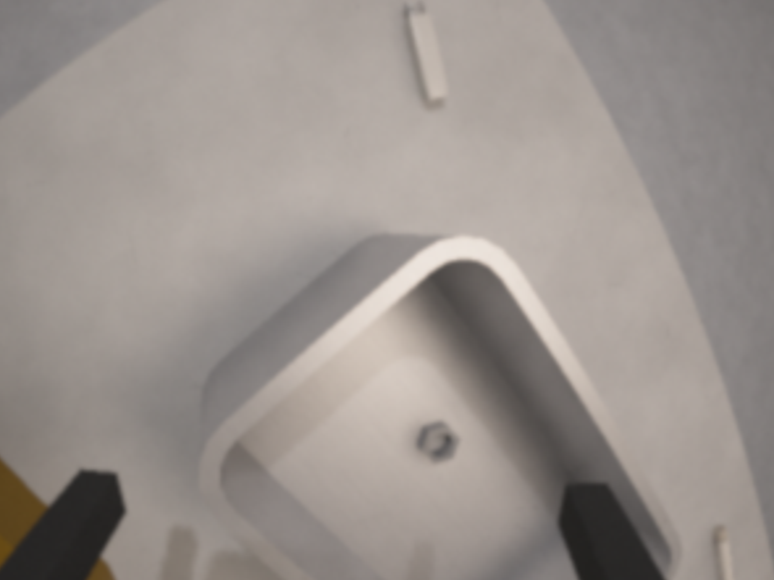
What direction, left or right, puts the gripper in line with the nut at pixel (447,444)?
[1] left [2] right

[2]

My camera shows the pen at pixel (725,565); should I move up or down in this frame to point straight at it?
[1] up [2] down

[2]

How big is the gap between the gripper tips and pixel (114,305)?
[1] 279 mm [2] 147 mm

[2]

